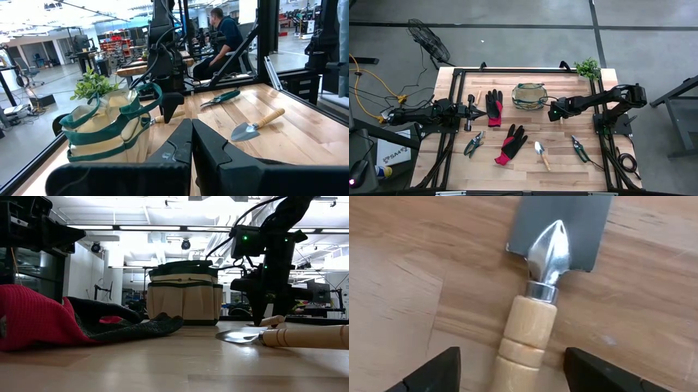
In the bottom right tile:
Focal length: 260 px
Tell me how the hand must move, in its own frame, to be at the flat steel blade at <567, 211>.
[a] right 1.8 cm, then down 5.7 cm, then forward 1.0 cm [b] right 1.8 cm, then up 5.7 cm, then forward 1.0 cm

[b] right 1.8 cm, then up 5.7 cm, then forward 1.0 cm

